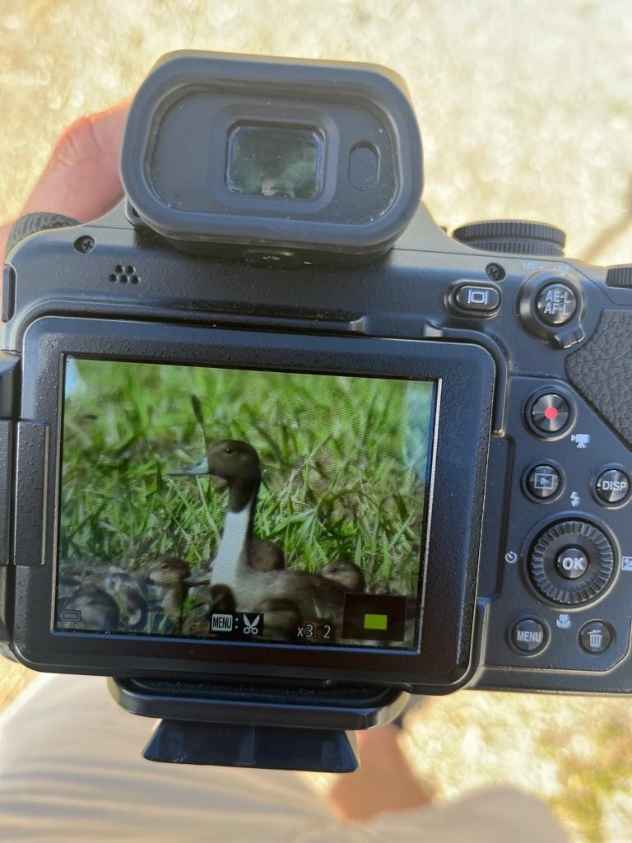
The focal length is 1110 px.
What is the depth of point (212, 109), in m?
0.18
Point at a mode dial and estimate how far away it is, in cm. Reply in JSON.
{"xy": [513, 237], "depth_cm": 20.8}
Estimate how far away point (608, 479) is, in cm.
20.3
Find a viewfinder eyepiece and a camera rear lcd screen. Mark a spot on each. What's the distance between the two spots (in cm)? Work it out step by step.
Viewfinder eyepiece: at (272, 156), depth ≈ 18.5 cm
Camera rear lcd screen: at (244, 502), depth ≈ 19.9 cm
Difference in the image plane ≈ 5.9 cm
Depth difference = 19.9 - 18.5 = 1.4 cm
Total distance = √(difference in the image plane² + depth difference²) = √(5.9² + 1.4²) = 6.1 cm
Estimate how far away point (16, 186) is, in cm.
30.8
